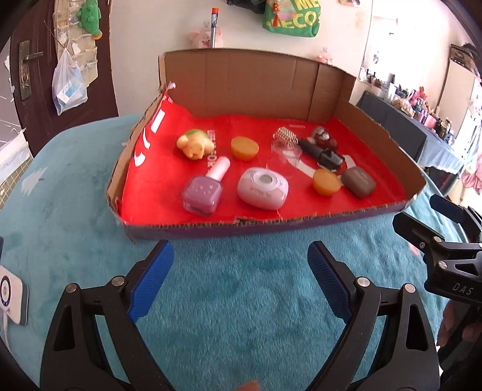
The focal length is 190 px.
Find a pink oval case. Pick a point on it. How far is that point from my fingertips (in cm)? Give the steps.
Where the fingertips would meet: at (239, 240), depth ~ 13.1 cm
Pink oval case: at (262, 188), depth ~ 17.7 cm
Ahead = object depth - fingertip depth = 17.7 - 13.1 = 4.6 cm
Right of the fingertips ~ 2.2 cm
Down from the fingertips ~ -3.8 cm
Straight-line distance = sqrt(ahead**2 + right**2 + down**2) = sqrt(4.6**2 + 2.2**2 + (-3.8)**2) = 6.4 cm
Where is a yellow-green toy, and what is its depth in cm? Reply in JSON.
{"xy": [194, 143], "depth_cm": 21.3}
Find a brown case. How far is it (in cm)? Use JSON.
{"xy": [358, 182], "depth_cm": 21.2}
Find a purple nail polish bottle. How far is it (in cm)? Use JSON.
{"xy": [203, 192], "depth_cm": 17.3}
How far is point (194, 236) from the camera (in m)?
0.150
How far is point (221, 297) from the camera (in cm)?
12.8
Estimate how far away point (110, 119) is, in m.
0.344
